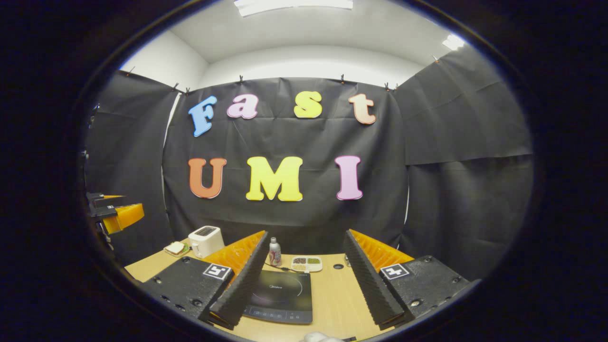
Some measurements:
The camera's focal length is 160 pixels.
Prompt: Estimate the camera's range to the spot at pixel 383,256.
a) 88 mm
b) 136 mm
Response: a

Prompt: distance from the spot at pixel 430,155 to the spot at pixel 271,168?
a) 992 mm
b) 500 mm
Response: a

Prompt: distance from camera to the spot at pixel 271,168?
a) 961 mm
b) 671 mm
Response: a

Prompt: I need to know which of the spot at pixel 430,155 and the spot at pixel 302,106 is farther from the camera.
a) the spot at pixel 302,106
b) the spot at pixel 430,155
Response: a

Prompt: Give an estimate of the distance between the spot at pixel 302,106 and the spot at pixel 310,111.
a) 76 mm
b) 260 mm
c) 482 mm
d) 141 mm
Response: a

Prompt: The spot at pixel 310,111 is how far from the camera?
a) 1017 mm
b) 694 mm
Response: a

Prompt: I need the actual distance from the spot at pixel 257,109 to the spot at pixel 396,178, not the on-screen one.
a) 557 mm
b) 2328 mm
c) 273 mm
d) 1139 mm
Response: d

